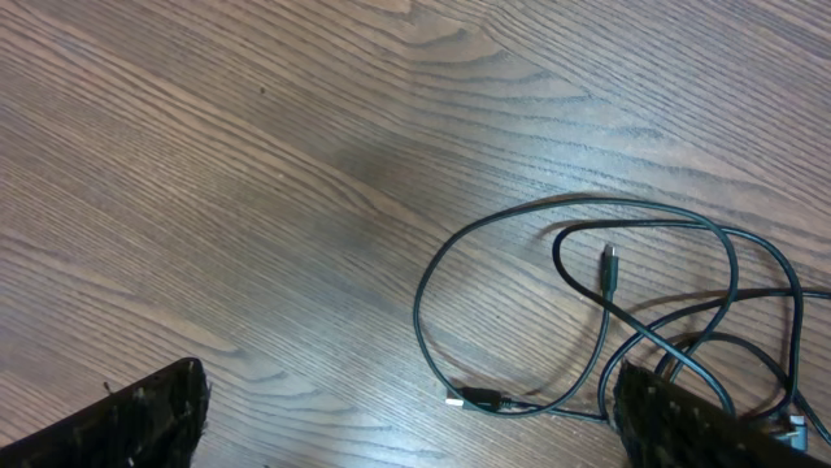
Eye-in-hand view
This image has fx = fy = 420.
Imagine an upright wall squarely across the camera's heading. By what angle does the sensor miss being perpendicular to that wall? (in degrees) 11
